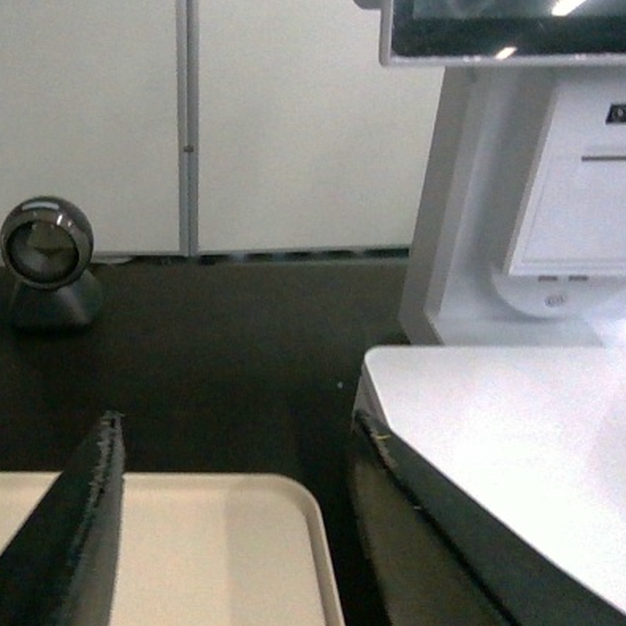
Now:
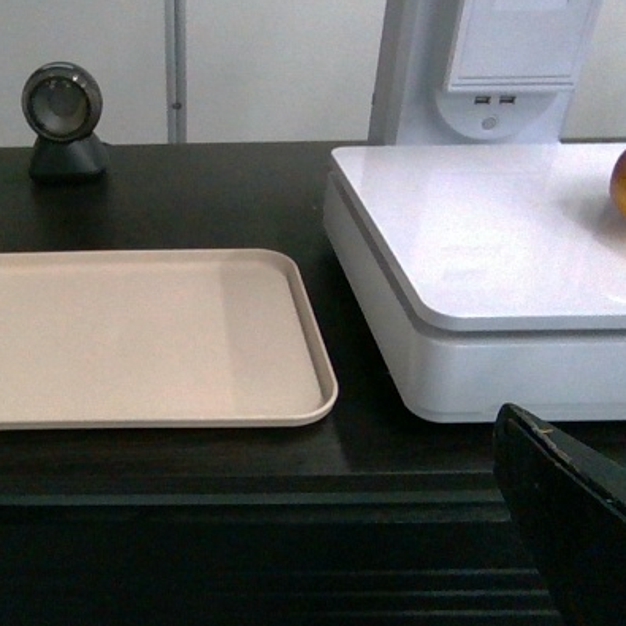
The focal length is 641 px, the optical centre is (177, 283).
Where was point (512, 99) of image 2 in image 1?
[586, 277]
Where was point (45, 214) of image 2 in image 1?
[24, 384]
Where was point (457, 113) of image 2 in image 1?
[515, 288]
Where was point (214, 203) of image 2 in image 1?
[222, 372]
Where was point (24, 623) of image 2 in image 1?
out of view
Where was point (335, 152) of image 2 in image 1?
[368, 358]
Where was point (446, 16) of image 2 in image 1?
[509, 188]
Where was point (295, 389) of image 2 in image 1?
out of view
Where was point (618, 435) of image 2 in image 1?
out of view
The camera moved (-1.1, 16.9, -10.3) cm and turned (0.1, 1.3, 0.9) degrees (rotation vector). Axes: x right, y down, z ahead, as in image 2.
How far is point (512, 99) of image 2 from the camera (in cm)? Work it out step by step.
Match in image 1: (586, 277)
Lens distortion: small
With the camera's turn undone = (586, 277) rotated by (-0.1, -1.3, -0.9) degrees = (566, 272)
Parallax in y = 272 − 99 = 173 px
Pixels from centre = 272 − 283 = -11 px
Depth = (focal length × move down − pixels from centre × move ahead) / parallax = (641 × 16.9 − (-11) × (-10.3)) / 173 = (10832.9 − 113.3) / 173 = 10719.6 / 173 = 62.0 cm
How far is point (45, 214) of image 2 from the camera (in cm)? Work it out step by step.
Match in image 1: (24, 384)
Lens distortion: small
With the camera's turn undone = (24, 384) rotated by (-0.1, -1.3, -0.9) degrees = (10, 388)
Parallax in y = 388 − 214 = 174 px
Pixels from centre = 388 − 283 = 105 px
Depth = (focal length × move down − pixels from centre × move ahead) / parallax = (641 × 16.9 − 105 × (-10.3)) / 174 = (10832.9 − (-1081.5)) / 174 = 11914.4 / 174 = 68.5 cm
